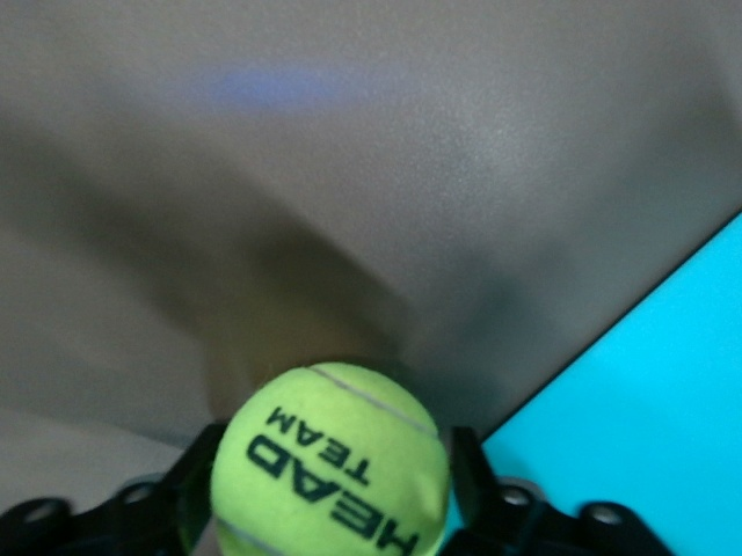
What depth would a depth sensor at the camera report for the blue bin at x=649, y=405 (inches)? A rough figure will do. Leave out the unit. -> 8
Please find the distance between the tennis ball at x=331, y=469 and the gripper's fingertips. I need it in inches. A rough figure will do. Leave out the unit. -> 2
Would you say the blue bin at x=649, y=405 is left or right of the gripper? -> right
